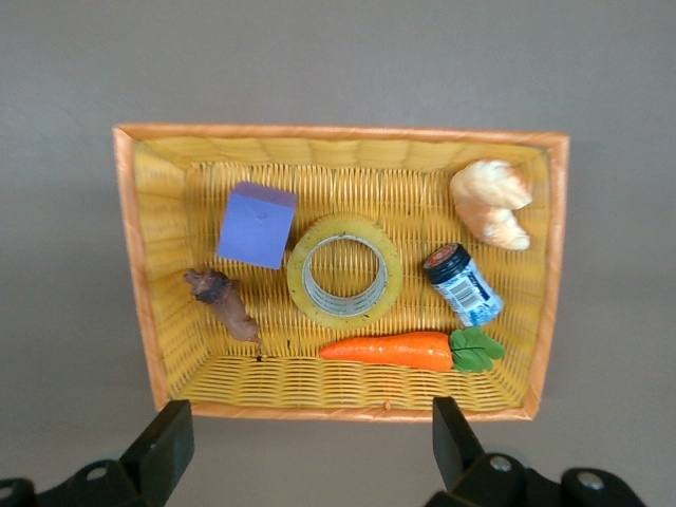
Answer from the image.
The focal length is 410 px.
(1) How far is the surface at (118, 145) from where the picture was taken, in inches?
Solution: Maybe 13.4 in.
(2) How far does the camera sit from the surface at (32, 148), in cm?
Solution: The depth is 41.8 cm.
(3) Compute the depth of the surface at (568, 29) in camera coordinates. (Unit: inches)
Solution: 15.1 in.
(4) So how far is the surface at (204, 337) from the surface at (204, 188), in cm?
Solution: ~16.4 cm
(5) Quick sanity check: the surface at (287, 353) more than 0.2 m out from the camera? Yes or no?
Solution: Yes
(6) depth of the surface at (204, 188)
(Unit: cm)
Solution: About 41.2 cm from the camera.
